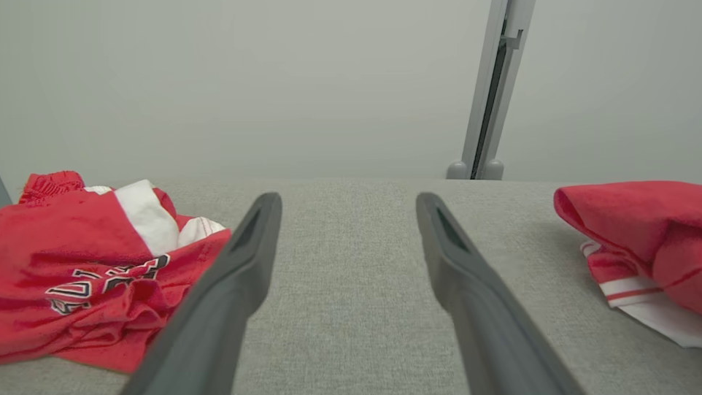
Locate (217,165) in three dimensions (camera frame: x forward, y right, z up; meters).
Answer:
(0.775, -0.284, 0.069)

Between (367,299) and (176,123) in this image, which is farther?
(176,123)

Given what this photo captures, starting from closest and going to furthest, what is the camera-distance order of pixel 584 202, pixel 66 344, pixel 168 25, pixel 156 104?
pixel 66 344, pixel 584 202, pixel 168 25, pixel 156 104

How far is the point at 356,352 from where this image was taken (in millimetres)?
217

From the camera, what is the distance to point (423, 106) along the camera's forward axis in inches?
27.94

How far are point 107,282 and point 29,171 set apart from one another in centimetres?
80.2

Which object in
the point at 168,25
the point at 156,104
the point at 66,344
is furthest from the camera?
the point at 156,104

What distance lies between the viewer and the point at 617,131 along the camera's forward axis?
0.733 m

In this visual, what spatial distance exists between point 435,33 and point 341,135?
10.16 inches

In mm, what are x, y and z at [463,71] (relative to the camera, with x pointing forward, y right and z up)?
(677, 215, 239)

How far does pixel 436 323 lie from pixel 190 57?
2.162 ft

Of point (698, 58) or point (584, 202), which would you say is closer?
point (584, 202)

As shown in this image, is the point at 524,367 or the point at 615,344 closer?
the point at 524,367

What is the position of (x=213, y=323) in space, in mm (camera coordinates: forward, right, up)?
(69, -26, -24)

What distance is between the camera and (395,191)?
1.327ft

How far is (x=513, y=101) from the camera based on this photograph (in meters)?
0.714

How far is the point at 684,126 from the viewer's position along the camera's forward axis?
0.725 m

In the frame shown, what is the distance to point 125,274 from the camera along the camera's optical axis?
0.222 m

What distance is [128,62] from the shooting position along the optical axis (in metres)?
0.677

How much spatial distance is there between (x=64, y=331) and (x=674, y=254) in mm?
370

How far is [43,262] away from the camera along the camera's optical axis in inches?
8.45

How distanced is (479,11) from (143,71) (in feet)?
2.063

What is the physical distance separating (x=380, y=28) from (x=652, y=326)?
1.939 feet
